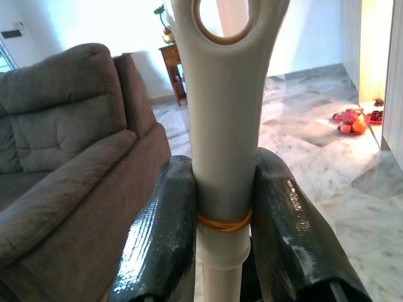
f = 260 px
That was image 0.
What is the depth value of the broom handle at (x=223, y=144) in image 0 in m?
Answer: Maybe 0.070 meters.
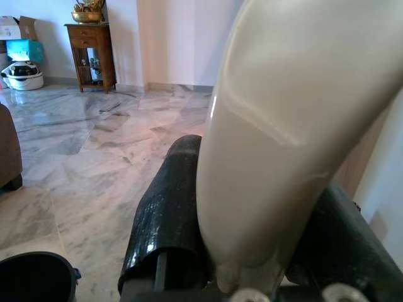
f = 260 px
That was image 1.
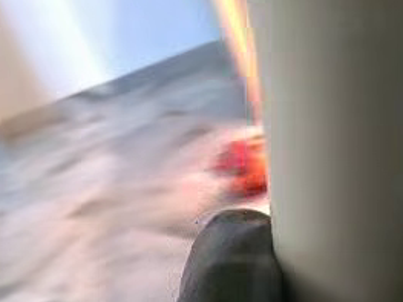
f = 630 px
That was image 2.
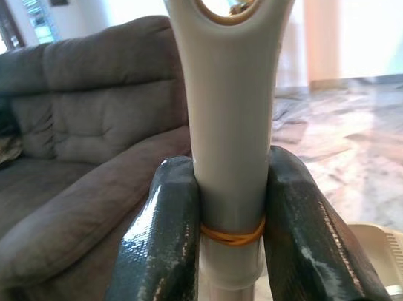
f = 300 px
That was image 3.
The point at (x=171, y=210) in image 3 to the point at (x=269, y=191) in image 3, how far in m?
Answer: Close to 0.027 meters.
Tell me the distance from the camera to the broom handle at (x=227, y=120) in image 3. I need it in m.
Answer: I'd estimate 0.069 meters.
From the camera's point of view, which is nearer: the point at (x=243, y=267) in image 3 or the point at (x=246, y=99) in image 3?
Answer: It's the point at (x=246, y=99) in image 3.
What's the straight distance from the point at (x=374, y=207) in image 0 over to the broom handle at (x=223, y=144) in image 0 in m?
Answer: They're about 1.204 meters apart.
